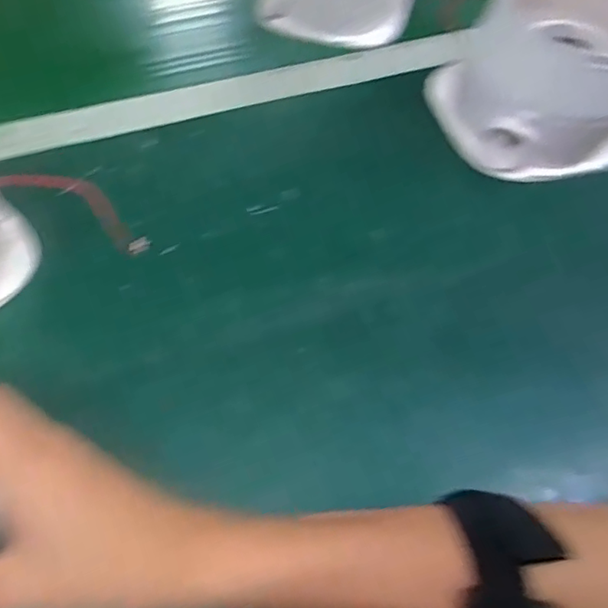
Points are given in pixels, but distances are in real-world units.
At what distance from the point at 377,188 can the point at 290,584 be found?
28.9cm

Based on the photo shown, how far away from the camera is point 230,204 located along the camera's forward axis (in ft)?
1.352

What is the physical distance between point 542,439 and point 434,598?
151 millimetres

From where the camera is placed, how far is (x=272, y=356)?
0.368 meters

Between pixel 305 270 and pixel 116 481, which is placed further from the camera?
pixel 305 270

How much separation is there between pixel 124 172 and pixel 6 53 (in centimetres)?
44.6

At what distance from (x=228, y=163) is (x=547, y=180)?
0.245 m

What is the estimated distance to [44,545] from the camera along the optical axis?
0.234 meters

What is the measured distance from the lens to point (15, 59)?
27.45 inches

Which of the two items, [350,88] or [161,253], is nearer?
[161,253]

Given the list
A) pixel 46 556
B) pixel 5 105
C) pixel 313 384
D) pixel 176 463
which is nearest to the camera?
pixel 46 556

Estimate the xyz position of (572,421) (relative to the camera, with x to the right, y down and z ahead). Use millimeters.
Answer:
(153, 68, 371)

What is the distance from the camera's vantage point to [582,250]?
44.7 cm

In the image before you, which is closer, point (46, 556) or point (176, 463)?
point (46, 556)

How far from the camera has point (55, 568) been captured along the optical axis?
23.3 centimetres

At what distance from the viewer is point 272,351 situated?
1.211 feet

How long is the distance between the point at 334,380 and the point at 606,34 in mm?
335

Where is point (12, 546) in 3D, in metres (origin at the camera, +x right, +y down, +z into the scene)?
(-0.128, 0.106, 0.234)

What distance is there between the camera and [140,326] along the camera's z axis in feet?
1.165

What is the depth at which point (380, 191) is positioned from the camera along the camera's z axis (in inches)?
17.22

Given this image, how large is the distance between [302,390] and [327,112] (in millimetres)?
233

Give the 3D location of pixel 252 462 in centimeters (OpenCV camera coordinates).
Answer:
(-3.3, 9.2, 33.5)

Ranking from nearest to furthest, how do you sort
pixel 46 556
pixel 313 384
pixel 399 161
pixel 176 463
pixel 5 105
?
pixel 46 556
pixel 176 463
pixel 313 384
pixel 399 161
pixel 5 105
